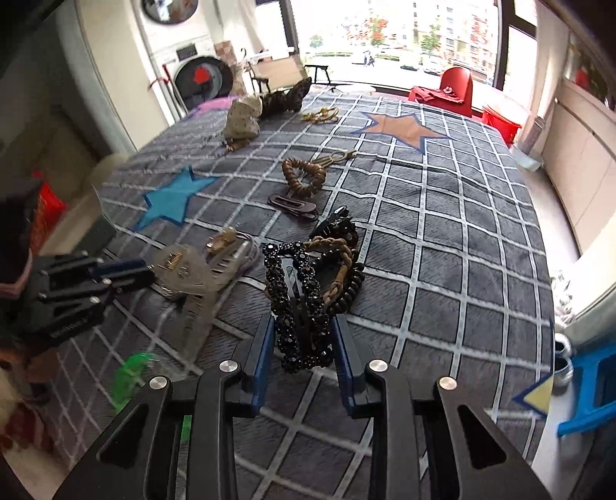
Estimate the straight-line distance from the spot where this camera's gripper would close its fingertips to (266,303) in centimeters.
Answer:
4.6

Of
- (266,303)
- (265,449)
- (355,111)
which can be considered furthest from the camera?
(355,111)

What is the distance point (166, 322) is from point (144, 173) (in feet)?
1.048

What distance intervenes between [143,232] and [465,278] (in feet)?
1.090

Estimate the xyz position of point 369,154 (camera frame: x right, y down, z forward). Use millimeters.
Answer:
(81, -130, 255)

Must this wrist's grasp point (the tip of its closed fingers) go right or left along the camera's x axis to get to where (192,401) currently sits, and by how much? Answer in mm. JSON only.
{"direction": "left", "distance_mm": 36}

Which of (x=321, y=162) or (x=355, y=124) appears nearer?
(x=321, y=162)

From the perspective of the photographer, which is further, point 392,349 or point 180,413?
point 392,349

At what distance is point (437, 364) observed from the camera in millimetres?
123

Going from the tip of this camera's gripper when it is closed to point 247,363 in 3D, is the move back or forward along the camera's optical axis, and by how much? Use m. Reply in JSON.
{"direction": "back", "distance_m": 0.050}

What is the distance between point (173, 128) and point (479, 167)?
0.634m

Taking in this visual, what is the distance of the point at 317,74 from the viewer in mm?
1365

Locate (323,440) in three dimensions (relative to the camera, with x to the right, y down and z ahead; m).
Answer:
(0.013, 0.104, 0.110)

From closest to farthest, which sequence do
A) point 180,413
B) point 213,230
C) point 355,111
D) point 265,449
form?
point 180,413 → point 265,449 → point 213,230 → point 355,111

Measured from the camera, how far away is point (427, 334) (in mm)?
136

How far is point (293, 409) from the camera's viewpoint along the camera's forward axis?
123mm

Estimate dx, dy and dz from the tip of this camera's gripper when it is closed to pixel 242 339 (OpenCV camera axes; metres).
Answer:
(-0.041, 0.016, 0.024)

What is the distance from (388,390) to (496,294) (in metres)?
0.150

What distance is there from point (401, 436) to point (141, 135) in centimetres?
140.4

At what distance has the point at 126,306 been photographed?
18.1 cm

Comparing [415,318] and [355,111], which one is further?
[355,111]

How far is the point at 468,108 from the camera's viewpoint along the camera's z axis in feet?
3.213

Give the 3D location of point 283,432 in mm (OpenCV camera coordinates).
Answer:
(-11, 102, 116)

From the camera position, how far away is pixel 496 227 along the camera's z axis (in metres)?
0.173

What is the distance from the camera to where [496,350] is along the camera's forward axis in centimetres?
11.7

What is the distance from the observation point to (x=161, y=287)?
7.37 inches

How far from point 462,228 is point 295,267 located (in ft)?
0.524
